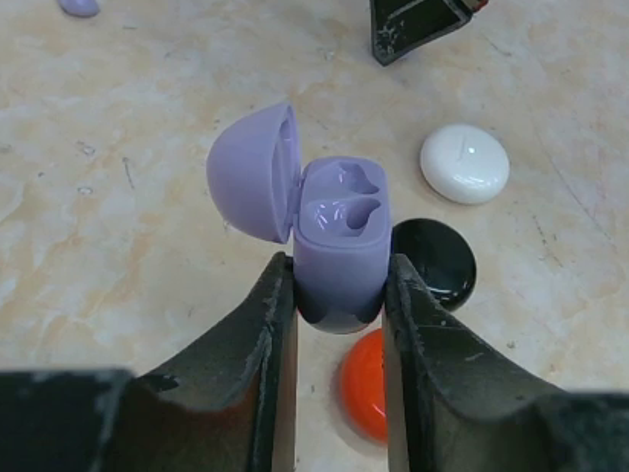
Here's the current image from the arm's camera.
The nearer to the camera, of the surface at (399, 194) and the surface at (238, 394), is the surface at (238, 394).
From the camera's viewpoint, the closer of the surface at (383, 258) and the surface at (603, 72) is the surface at (383, 258).
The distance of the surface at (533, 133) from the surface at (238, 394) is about 33.5 centimetres.
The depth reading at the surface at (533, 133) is 36.1 centimetres.
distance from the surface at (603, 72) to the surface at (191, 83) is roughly 28.4 centimetres
